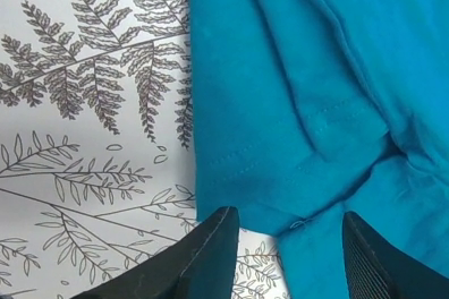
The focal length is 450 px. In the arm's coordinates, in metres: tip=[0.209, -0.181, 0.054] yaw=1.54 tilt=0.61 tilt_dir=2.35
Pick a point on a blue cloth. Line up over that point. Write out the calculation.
Blue cloth: pixel (429, 61)
Spot straight below the gripper: (251, 177)
Gap right in the image ≈ 0.078 m
Gap up in the image ≈ 0.040 m
Image right, in the arm's axes = (cos(yaw), sin(yaw)) = (cos(1.54), sin(1.54)) = (0.031, 1.000)
Image up, in the arm's axes = (-sin(yaw), cos(yaw)) = (-1.000, 0.031)
Move = gap right × image right + gap up × image up = 0.078 × (0.031, 1.000) + 0.040 × (-1.000, 0.031) = (-0.038, 0.079) m
Target = tip + move = (0.209, -0.181) + (-0.038, 0.079) = (0.171, -0.102) m
Distance to move = √((-0.038)² + 0.079²) = 0.088 m
Lined up to begin with (within 0.02 m)? 0.088 ≥ 0.02, so no
